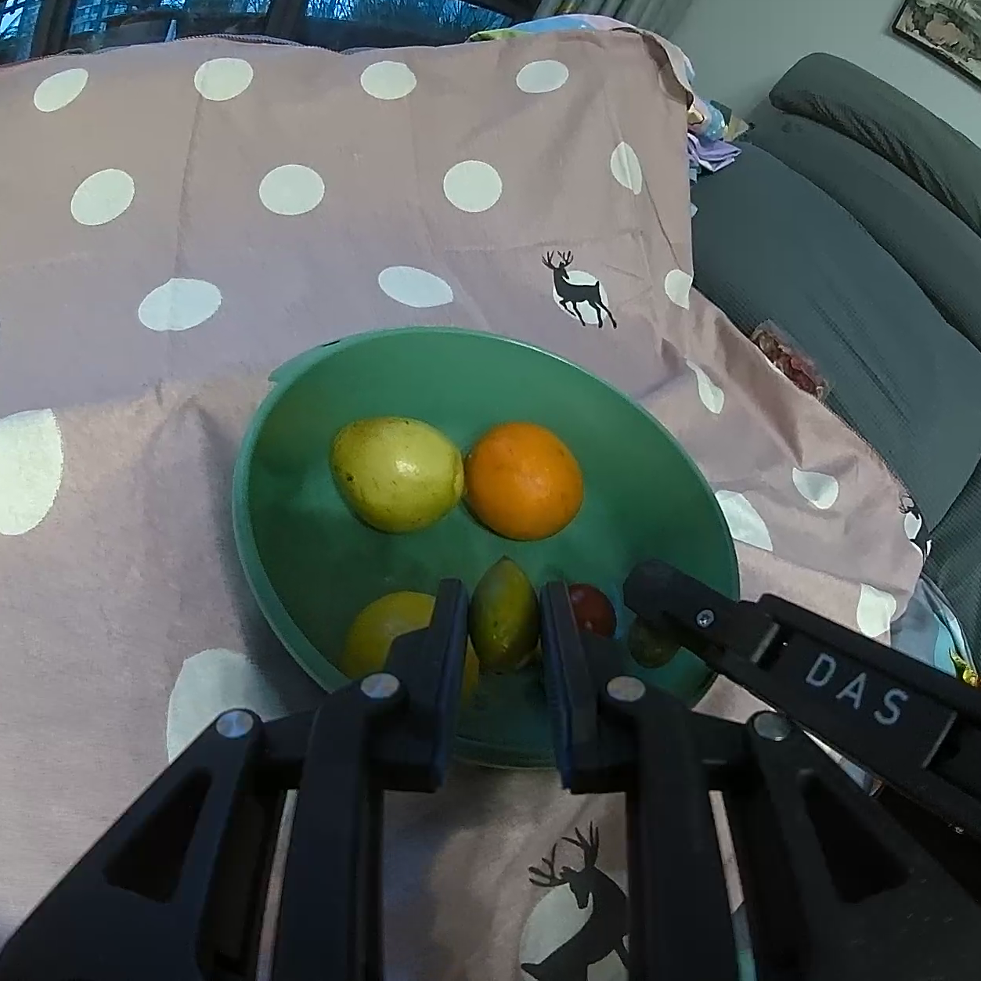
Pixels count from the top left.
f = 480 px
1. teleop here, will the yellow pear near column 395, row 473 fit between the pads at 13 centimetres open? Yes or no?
yes
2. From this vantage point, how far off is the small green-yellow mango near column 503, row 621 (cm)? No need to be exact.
12 centimetres
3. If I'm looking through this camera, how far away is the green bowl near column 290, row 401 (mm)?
171 millimetres
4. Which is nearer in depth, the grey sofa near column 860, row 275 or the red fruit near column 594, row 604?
the red fruit
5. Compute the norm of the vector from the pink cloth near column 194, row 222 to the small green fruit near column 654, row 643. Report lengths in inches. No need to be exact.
18 inches
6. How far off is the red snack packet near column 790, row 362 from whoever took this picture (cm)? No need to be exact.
50 centimetres
